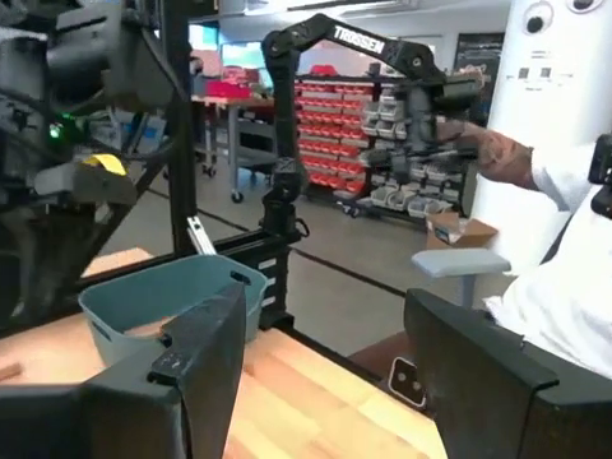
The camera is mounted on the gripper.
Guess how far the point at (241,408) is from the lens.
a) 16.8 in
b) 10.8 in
a)
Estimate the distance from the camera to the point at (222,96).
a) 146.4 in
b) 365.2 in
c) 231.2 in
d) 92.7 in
a)
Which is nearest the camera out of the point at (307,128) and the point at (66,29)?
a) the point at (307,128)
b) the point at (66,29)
b)
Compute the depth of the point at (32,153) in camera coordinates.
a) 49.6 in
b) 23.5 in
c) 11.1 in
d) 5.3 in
c)
